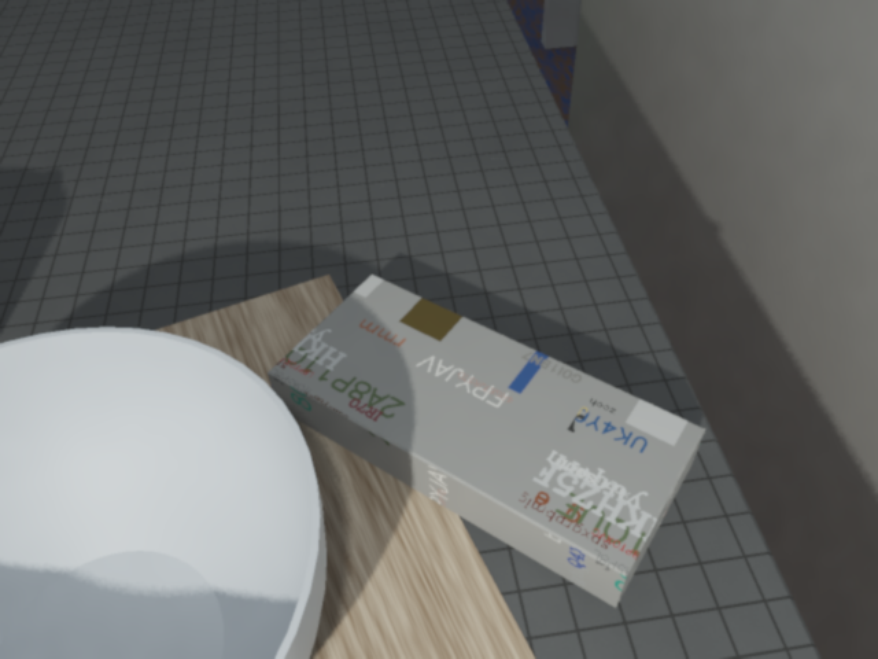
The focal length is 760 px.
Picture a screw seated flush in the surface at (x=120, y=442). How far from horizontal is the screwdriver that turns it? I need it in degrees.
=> 34
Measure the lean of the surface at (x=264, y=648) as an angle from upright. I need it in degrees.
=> 46
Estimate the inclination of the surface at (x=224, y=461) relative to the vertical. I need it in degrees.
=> 34
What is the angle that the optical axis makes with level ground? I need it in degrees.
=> 47
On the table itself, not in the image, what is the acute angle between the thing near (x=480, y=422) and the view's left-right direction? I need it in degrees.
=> 34
